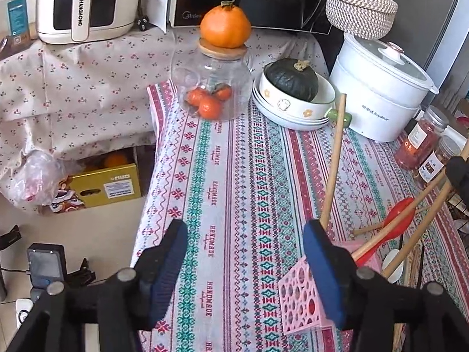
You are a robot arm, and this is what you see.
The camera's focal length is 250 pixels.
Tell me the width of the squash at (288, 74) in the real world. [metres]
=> Just about 0.101 metres.
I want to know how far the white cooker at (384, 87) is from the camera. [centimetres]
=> 41.9 centimetres from the camera.
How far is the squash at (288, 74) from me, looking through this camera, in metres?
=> Roughly 0.424 metres from the viewpoint.
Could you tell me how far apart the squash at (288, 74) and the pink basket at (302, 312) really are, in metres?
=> My estimate is 0.370 metres.
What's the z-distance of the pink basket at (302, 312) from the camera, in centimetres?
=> That's 19.8 centimetres.
